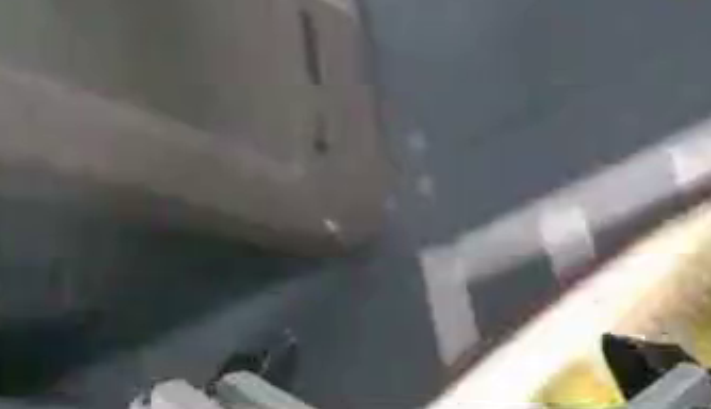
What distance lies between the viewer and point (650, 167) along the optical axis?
481 millimetres

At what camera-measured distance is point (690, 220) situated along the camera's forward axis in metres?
0.299

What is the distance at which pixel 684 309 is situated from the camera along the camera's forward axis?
14.49 inches

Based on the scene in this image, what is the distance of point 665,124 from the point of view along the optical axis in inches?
18.90
